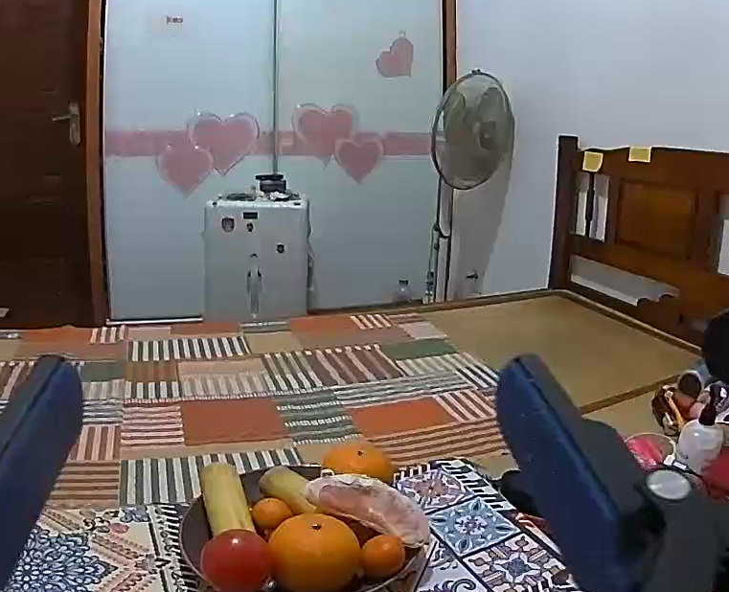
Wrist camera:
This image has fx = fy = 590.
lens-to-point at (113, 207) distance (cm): 213
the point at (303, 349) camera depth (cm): 142
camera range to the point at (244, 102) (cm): 220
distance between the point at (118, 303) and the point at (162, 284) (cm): 20
